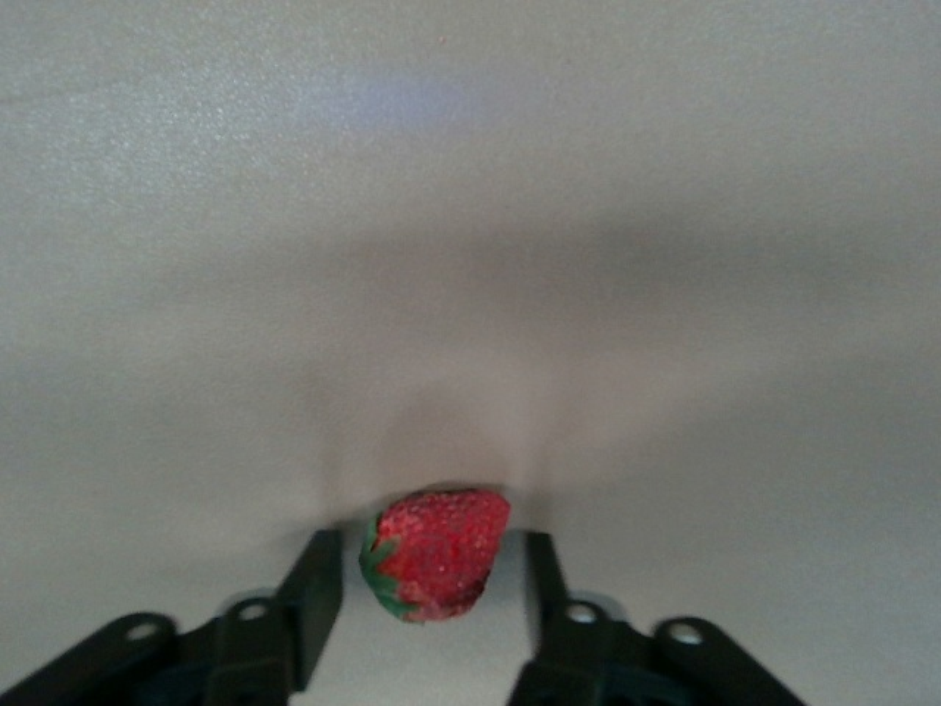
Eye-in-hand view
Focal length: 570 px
Could you tell me whether the strawberry would fit into a gap 80 millimeters wide?
Yep
what depth is the strawberry at
[mm] No need to be exact. Number only.
138
